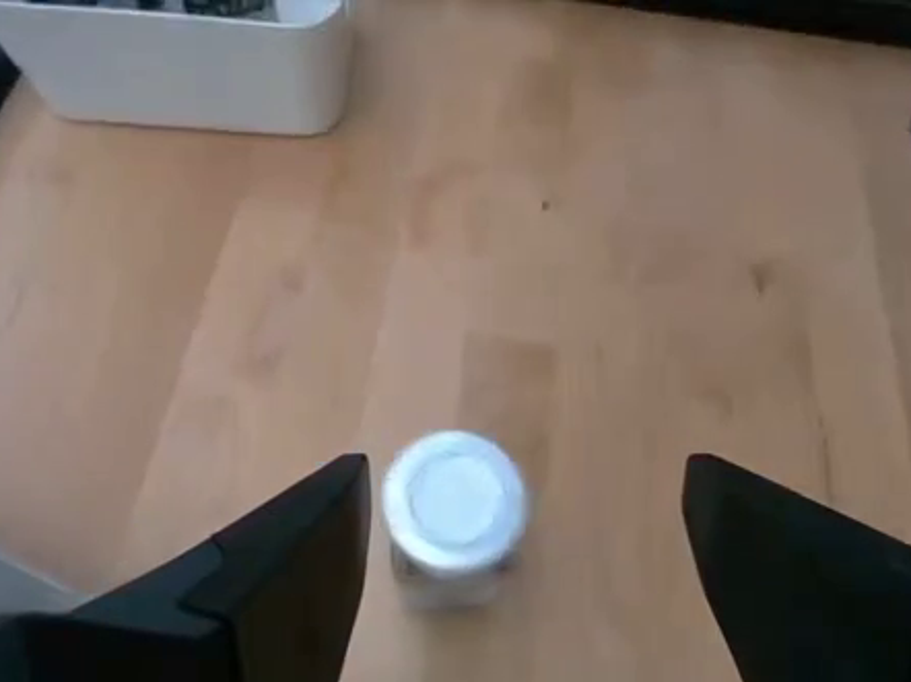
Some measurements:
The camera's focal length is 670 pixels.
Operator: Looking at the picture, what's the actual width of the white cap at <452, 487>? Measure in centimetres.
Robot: Approximately 4.3 cm.
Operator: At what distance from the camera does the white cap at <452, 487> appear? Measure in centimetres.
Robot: About 20.7 cm.
